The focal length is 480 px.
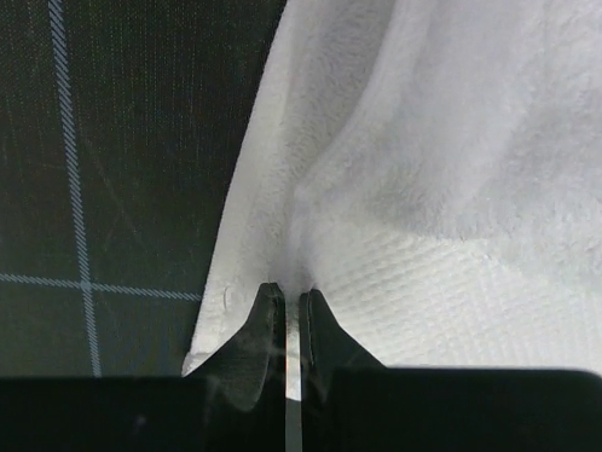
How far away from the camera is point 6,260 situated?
154 mm

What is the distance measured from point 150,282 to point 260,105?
0.073 metres

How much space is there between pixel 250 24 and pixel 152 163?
48 mm

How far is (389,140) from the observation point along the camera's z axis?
0.126 metres

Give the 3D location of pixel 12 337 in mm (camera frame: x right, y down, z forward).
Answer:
(-107, 42, 174)

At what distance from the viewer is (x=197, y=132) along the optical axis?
0.132 m

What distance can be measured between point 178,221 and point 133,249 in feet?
0.063

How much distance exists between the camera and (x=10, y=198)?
142mm

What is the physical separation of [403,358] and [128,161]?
0.371ft

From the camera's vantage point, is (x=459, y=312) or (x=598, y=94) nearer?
(x=598, y=94)

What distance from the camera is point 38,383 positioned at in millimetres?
34

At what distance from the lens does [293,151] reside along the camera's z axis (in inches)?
5.15

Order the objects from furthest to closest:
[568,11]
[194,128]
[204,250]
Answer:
[204,250] → [194,128] → [568,11]

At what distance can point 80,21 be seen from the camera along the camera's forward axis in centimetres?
11.5

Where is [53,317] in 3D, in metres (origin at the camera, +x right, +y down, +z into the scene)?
(-0.089, 0.033, 0.169)

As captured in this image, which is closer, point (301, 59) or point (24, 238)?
point (301, 59)

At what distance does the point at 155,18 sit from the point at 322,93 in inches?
1.74

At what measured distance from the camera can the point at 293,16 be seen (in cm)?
11.5

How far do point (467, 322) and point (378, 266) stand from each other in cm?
4.0

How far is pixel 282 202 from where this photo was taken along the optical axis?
5.45 inches

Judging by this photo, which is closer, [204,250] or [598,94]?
[598,94]

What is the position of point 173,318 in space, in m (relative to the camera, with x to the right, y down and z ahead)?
(-0.046, 0.033, 0.170)

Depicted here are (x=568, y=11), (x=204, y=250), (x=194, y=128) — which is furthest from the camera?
(x=204, y=250)
